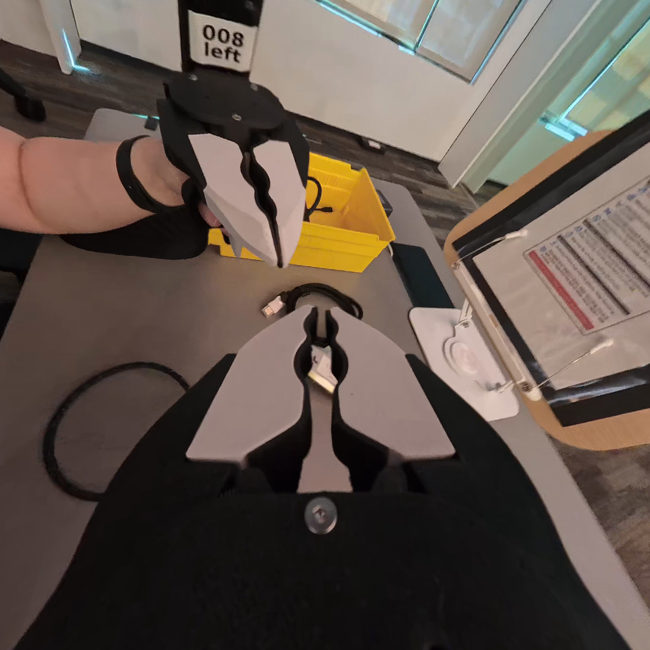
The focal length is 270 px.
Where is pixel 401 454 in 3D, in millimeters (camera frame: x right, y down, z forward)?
(18, 31, 64)

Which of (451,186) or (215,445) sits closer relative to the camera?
(215,445)

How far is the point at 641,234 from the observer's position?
0.940 ft

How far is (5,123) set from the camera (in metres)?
1.36

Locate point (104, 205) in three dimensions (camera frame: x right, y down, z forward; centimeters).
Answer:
(-24.1, -13.1, 29.8)

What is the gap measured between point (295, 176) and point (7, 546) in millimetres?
359

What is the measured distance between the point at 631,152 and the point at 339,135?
298.5 centimetres

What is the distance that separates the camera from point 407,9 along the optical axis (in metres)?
2.14

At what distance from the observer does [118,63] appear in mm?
2005

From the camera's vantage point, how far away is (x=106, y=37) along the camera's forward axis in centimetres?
188.7

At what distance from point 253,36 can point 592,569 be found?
0.70 meters

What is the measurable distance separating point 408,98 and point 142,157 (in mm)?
3257

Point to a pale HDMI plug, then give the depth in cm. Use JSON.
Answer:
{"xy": [322, 369], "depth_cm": 35.8}

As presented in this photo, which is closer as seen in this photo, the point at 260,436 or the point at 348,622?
the point at 348,622

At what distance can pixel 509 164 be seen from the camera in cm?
348.2

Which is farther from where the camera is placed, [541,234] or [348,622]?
[541,234]

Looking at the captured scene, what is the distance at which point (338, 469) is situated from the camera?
0.33 meters

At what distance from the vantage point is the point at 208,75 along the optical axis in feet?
0.60
